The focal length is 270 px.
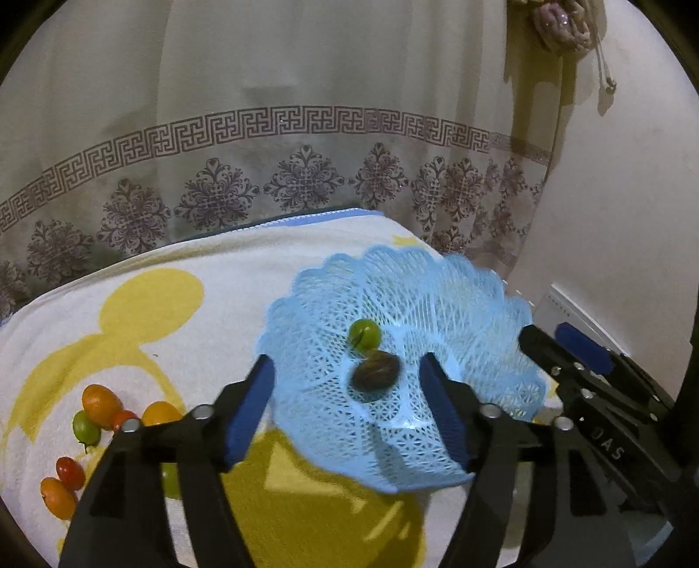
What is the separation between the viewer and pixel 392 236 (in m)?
0.391

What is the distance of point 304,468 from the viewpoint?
0.513 ft

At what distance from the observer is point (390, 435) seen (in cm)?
17.3

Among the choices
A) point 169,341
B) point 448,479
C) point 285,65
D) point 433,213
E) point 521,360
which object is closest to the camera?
point 448,479

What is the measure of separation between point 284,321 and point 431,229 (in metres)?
0.401

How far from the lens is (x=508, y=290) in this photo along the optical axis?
905mm

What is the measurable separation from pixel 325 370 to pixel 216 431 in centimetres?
14.5

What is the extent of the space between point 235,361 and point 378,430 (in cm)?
13.4

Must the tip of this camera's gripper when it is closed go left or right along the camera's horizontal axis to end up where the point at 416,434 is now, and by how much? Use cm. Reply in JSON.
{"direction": "right", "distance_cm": 5.2}

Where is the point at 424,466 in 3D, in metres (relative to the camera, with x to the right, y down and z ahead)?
(0.048, 0.110, 0.135)

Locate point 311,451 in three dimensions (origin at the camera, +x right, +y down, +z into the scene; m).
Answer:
(-0.018, 0.083, 0.117)

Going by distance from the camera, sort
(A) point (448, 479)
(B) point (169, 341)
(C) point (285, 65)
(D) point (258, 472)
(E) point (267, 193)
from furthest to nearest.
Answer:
(E) point (267, 193) → (C) point (285, 65) → (B) point (169, 341) → (D) point (258, 472) → (A) point (448, 479)

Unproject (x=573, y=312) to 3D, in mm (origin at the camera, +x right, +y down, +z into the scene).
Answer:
(784, 82, 679)

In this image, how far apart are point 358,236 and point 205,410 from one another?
0.324 metres

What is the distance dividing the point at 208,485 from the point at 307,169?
0.463m

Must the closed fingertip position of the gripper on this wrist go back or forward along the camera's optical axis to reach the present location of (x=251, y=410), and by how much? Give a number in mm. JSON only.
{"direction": "back", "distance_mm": 42}

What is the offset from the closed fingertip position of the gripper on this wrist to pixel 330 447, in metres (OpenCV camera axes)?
(-0.009, 0.055, 0.003)

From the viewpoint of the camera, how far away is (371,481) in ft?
0.356

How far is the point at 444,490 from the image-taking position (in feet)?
0.460

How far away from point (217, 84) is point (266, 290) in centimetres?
30.6

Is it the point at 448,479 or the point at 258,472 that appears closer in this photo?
the point at 448,479

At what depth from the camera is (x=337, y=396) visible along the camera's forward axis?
7.76 inches

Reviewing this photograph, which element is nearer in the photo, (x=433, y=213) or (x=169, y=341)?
(x=169, y=341)

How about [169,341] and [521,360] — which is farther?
[169,341]

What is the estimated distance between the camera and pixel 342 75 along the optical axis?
339mm

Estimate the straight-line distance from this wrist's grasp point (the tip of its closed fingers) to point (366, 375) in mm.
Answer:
69

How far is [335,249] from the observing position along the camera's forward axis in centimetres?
34.0
